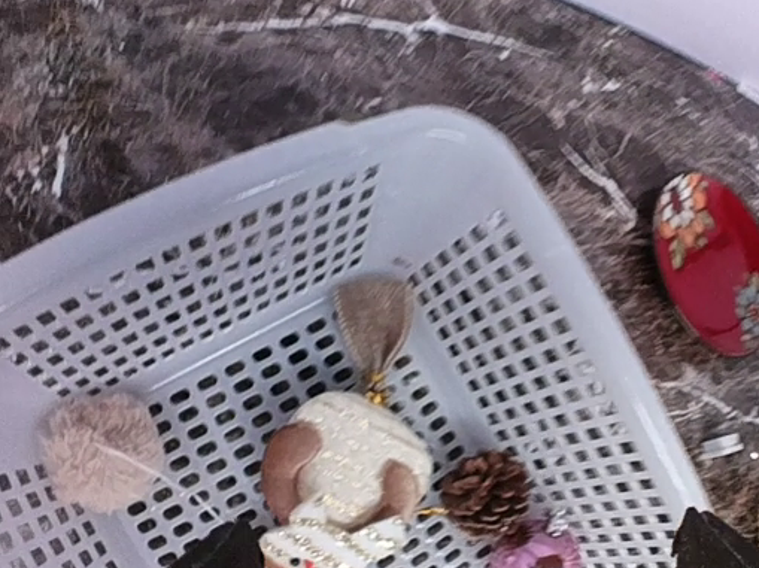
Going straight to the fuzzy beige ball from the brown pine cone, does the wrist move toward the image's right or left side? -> left
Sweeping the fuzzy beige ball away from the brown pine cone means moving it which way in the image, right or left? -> left
